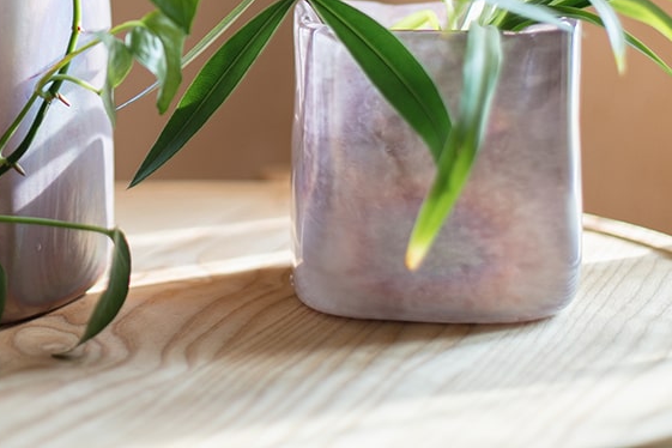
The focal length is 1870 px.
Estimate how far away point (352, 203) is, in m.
0.899
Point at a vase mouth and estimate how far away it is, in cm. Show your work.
Location: (413, 8)
Edges: (294, 11), (576, 30)
Apparent size = sqrt((576 - 294)^2 + (30 - 11)^2) = 283 px
True size: about 15.0 cm
Distance = focal length * true size / apparent size = 1870 * 15.0 / 283 = 99.1 cm
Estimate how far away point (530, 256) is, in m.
0.893
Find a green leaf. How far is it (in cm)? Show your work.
Location: (459, 138)
Edges: (416, 267), (495, 28)
Apparent size = sqrt((495 - 416)^2 + (267 - 28)^2) = 252 px
True size: about 10.5 cm
Distance = focal length * true size / apparent size = 1870 * 10.5 / 252 = 77.9 cm
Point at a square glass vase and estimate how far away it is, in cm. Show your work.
Location: (398, 173)
Edges: (292, 149), (580, 216)
Apparent size = sqrt((580 - 292)^2 + (216 - 149)^2) = 296 px
True size: about 14.1 cm
Distance = focal length * true size / apparent size = 1870 * 14.1 / 296 = 89.1 cm
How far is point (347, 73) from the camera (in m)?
0.899
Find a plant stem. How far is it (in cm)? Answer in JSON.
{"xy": [10, 158], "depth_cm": 88.3}
